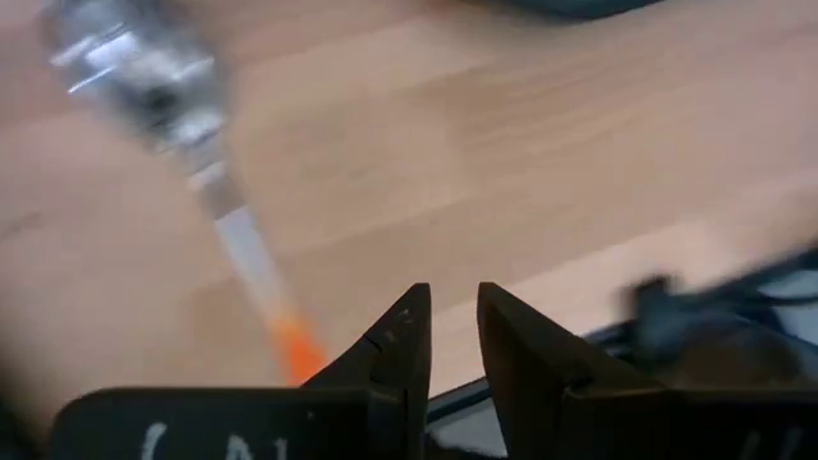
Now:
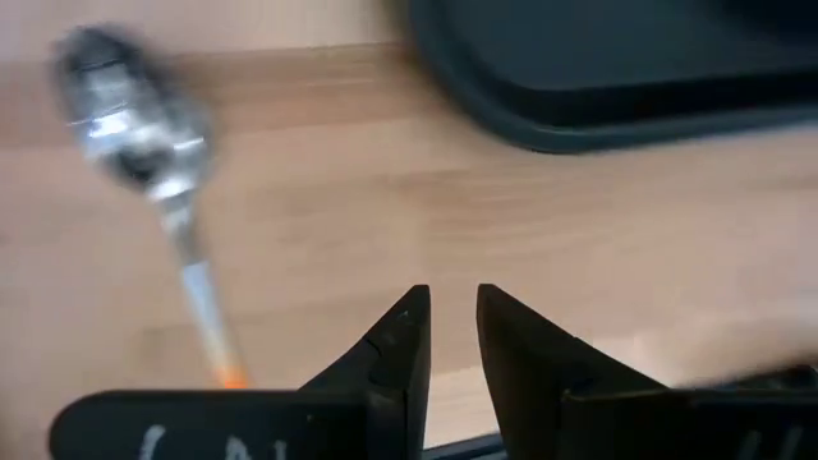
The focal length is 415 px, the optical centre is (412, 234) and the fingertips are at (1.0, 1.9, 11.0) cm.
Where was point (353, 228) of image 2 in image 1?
[383, 147]
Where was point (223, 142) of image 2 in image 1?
[238, 75]
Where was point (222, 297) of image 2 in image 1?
[266, 239]
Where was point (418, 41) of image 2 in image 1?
out of view
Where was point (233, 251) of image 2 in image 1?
[267, 189]
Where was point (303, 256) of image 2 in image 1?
[338, 185]
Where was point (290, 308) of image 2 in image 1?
[335, 244]
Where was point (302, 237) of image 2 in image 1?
[333, 164]
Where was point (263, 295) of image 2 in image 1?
[306, 234]
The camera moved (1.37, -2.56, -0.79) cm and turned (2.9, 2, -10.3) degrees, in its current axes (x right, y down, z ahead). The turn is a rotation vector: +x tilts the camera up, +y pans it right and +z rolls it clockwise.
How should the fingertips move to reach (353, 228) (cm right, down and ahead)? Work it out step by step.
Match in image 1: (383, 147)
Lens distortion: small
With the camera's turn undone = (383, 147) rotated by (-2.9, -2, 10.3) degrees = (383, 163)
Disparity in y = 163 - 228 = -65 px
Pixels from centre = 163 - 234 = -71 px
Depth = (focal length * move down - pixels from centre * move ahead) / disparity = (415 * (-2.56) - (-71) * (-0.79)) / (-65) = (-1062.4 - 56.09) / (-65) = -1118.49 / (-65) = 17.2 cm
Right of the camera = (x - centre x) * depth / focal length = (353 - 412) * 17.2 / 415 = -2.4 cm
Down from the camera = (y - centre y) * depth / focal length = (228 - 234) * 17.2 / 415 = -0.2 cm
Offset = (right, down, depth) - fingertips = (-2.4, -0.2, 17.2) - (1.0, 1.9, 11.0) = (-3.4, -2.1, 6.2) cm
Is that point where the fingertips would close? no
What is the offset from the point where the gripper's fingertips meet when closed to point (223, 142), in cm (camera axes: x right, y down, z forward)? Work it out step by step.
Match in image 1: (238, 75)
Lens distortion: small
With the camera's turn undone = (238, 75) rotated by (-2.9, -2, 10.3) degrees = (254, 67)
Disparity in y = 67 - 142 = -75 px
Pixels from centre = 67 - 234 = -167 px
Depth = (focal length * move down - pixels from centre * move ahead) / disparity = (415 * (-2.56) - (-167) * (-0.79)) / (-75) = (-1062.4 - 131.93) / (-75) = -1194.33 / (-75) = 15.9 cm
Right of the camera = (x - centre x) * depth / focal length = (223 - 412) * 15.9 / 415 = -7.2 cm
Down from the camera = (y - centre y) * depth / focal length = (142 - 234) * 15.9 / 415 = -3.5 cm
Offset = (right, down, depth) - fingertips = (-7.2, -3.5, 15.9) - (1.0, 1.9, 11.0) = (-8.2, -5.4, 4.9) cm
Is that point where the fingertips would close? no
